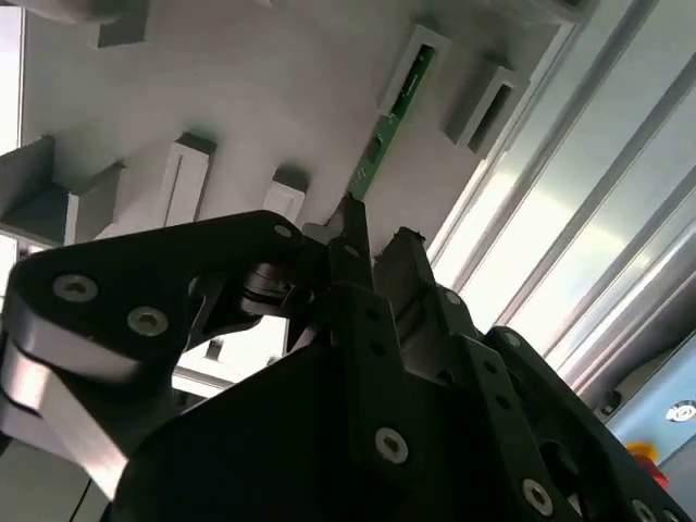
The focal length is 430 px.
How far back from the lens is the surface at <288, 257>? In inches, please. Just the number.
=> 4
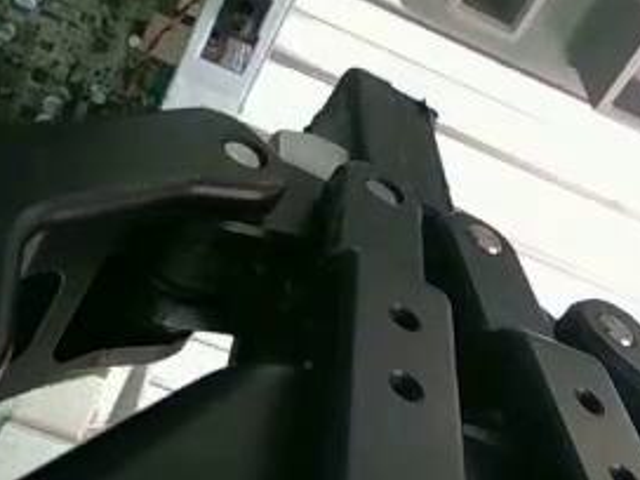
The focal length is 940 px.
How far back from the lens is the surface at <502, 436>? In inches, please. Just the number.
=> 4
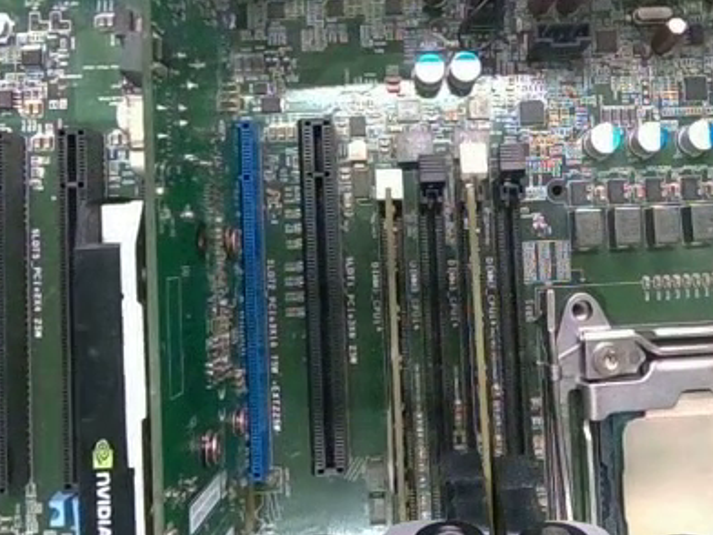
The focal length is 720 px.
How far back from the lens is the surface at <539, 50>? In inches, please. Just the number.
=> 7
